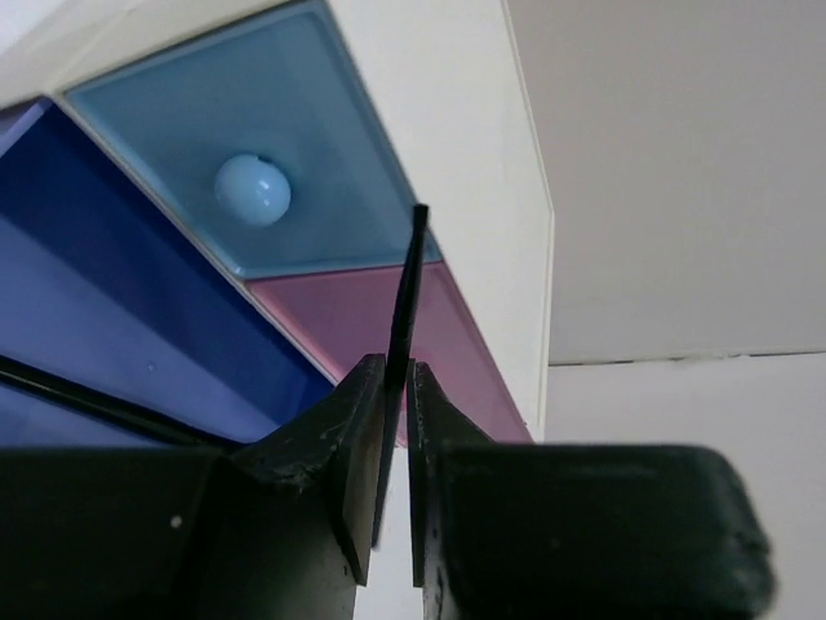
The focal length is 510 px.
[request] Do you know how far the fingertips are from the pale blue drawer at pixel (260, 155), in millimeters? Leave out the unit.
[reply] 69
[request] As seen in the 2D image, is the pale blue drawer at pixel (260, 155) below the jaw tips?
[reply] no
